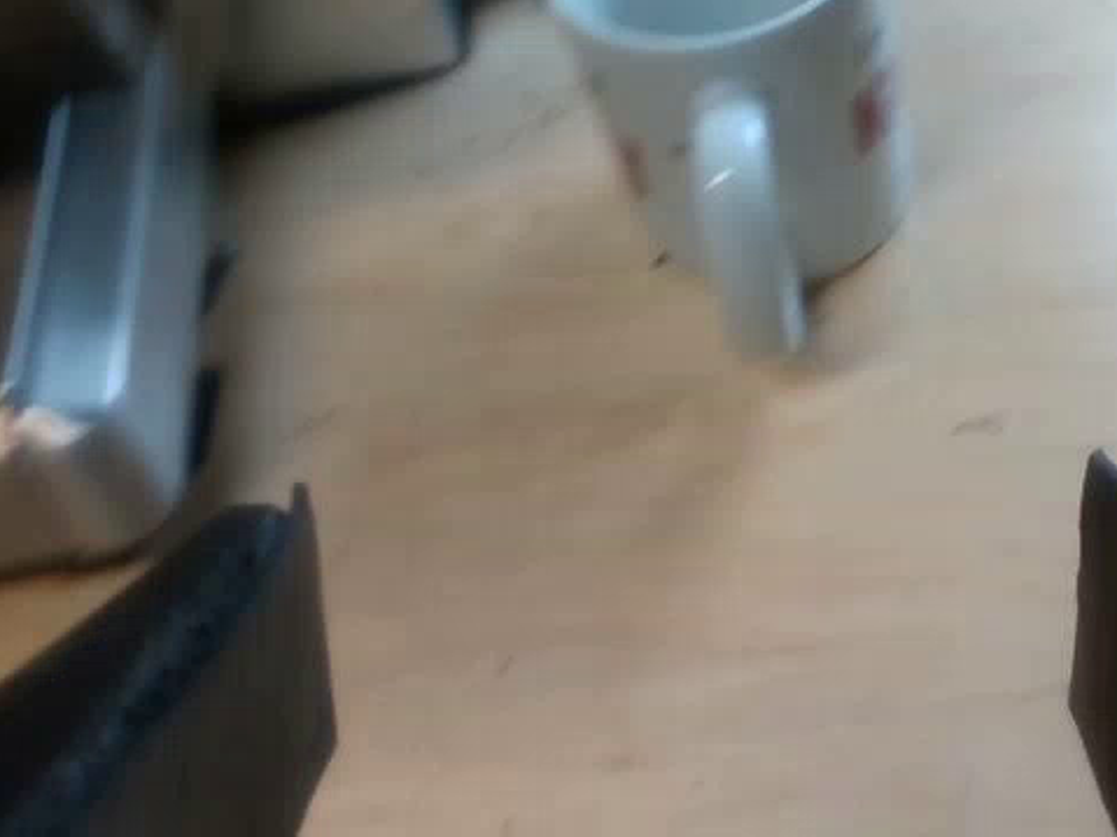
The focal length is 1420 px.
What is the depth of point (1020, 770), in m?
0.292
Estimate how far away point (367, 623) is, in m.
0.346
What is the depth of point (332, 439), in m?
0.382
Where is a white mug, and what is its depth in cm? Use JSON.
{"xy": [738, 45], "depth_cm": 30.8}
